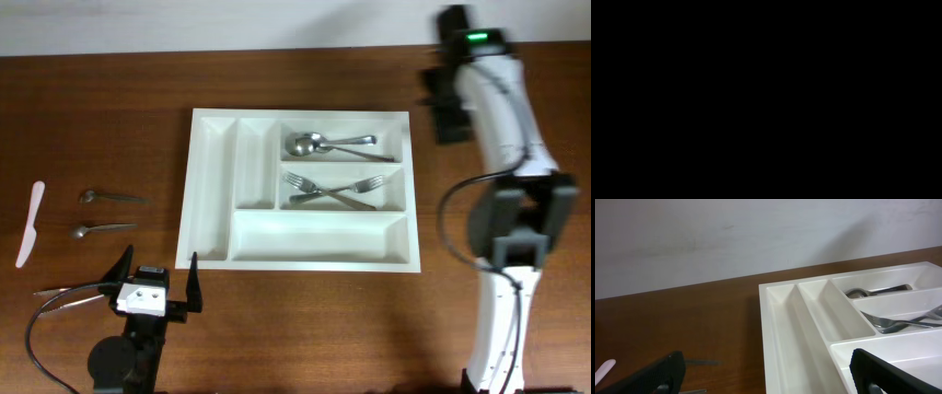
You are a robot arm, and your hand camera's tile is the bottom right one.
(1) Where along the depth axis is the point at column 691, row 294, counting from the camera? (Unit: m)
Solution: 0.540
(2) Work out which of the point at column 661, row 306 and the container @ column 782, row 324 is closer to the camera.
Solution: container @ column 782, row 324
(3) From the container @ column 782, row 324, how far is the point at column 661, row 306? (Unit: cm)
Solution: 35.9
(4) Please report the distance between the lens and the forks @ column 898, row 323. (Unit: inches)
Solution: 13.0
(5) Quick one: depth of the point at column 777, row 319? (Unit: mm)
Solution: 392
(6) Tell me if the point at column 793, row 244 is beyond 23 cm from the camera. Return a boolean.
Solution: True
